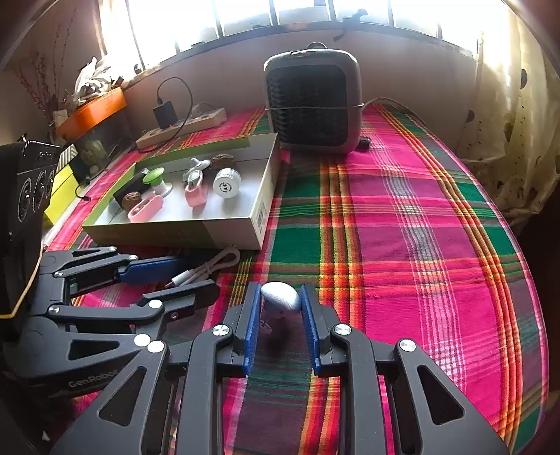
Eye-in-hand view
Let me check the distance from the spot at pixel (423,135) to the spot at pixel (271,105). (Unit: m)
0.27 meters
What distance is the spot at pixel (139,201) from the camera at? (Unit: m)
0.24 meters
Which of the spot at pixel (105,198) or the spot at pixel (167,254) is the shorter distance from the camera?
The spot at pixel (167,254)
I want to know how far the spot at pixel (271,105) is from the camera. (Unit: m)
0.23 meters
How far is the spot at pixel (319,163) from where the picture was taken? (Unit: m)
0.24 meters
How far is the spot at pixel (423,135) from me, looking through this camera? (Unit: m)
0.29 meters
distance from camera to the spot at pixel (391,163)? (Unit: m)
0.23 meters
